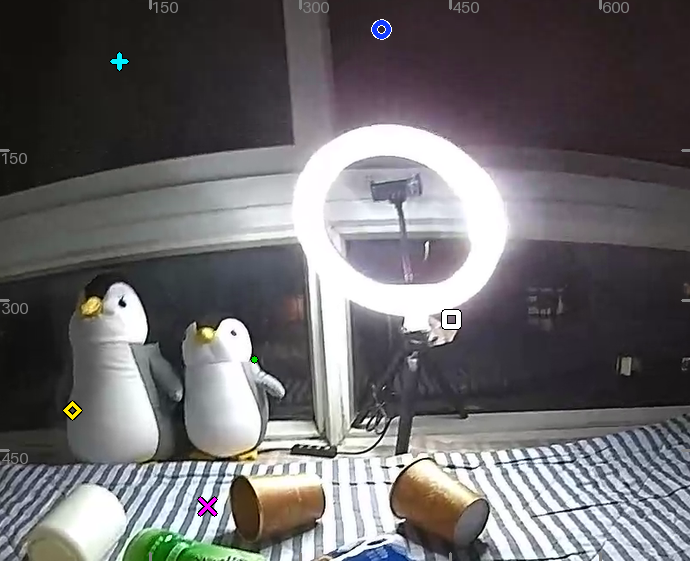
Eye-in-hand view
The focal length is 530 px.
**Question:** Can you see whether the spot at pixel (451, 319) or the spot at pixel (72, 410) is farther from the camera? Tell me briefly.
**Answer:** The spot at pixel (451, 319), it's more distant.

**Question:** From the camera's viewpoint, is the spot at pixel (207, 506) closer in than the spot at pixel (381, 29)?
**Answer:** yes

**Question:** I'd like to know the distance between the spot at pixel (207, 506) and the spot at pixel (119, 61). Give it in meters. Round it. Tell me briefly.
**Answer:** The distance is about 0.73 metres.

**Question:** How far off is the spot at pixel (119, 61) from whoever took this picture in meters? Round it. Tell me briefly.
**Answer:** I'd say 0.81 metres.

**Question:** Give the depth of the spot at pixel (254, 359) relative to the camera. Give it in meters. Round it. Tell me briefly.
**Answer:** Depth: 0.86 metres.

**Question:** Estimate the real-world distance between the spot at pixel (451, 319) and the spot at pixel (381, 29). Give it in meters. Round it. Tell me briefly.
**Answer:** About 0.49 metres, straight-line.

